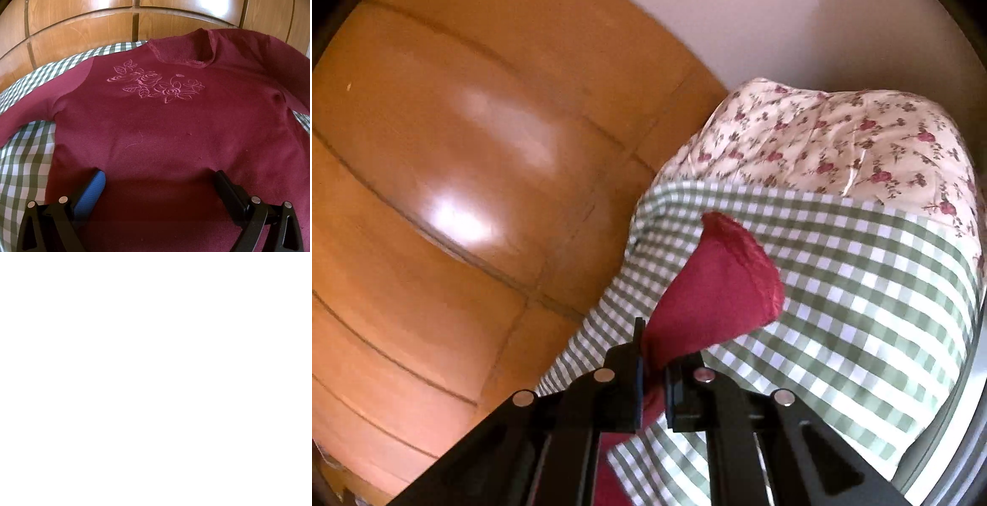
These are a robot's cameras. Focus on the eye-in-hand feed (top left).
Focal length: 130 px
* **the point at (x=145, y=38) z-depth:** 39 centimeters
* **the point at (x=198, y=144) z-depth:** 11 centimeters
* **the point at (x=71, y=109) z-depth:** 14 centimeters
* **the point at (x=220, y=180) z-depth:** 8 centimeters
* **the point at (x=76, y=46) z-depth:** 34 centimeters
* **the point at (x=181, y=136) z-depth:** 11 centimeters
